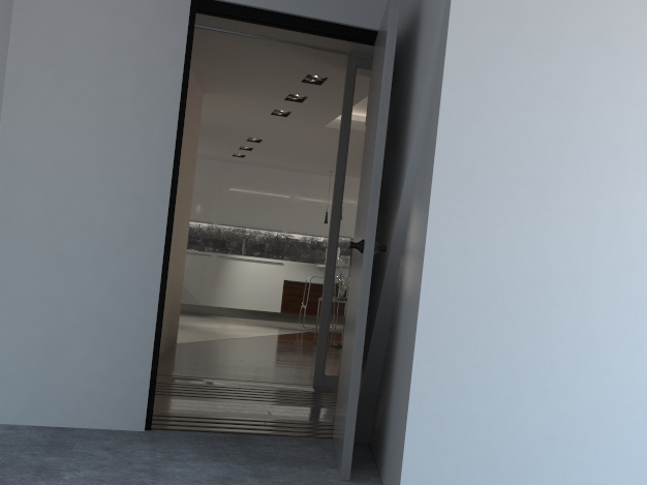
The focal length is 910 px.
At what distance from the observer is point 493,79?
10.4ft

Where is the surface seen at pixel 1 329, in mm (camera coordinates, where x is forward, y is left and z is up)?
(4292, 1448, -397)

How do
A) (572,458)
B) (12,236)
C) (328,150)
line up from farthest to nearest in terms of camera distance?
(328,150), (12,236), (572,458)

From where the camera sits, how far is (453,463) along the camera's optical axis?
123 inches

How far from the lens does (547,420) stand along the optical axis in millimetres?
3133

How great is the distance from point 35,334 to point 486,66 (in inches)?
96.0

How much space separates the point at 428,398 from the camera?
3.12 m

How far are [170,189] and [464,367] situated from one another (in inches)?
75.5

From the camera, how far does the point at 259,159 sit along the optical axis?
14295 mm

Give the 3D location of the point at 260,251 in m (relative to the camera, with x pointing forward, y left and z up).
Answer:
(15.56, 1.04, -0.16)

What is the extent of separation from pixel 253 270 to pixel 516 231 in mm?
11838

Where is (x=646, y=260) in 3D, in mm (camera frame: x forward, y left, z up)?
(3165, -1158, -62)

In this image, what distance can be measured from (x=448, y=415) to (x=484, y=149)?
94 cm

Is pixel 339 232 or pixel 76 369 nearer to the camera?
pixel 76 369

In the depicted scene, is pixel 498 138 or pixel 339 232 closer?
pixel 498 138

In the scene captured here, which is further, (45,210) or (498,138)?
(45,210)

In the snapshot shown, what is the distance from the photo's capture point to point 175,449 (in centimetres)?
404

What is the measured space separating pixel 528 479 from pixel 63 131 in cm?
263

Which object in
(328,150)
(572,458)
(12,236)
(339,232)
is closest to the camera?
(572,458)

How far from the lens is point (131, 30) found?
174 inches

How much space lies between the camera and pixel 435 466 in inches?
123

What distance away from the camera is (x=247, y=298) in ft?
48.6

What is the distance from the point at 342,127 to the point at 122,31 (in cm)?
268
